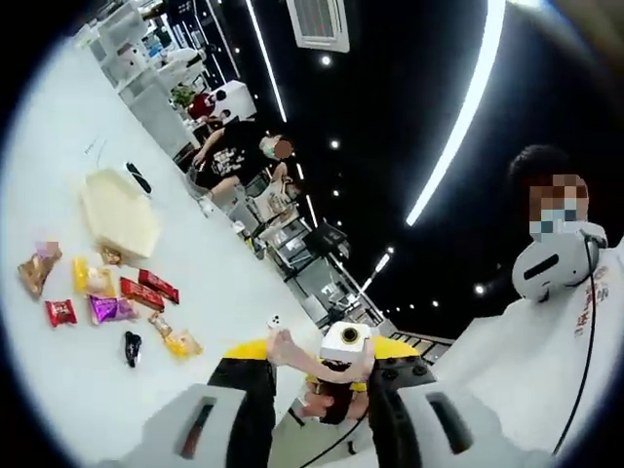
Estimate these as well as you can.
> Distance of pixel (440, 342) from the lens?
~3.57 m
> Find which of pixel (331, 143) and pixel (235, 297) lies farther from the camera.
Pixel (331, 143)
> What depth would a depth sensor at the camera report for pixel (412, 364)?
~0.07 m
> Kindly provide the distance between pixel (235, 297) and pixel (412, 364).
~0.66 m
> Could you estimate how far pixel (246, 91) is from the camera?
~4.32 m
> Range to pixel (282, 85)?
~3.51 m
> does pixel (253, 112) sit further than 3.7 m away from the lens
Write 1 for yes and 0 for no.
1
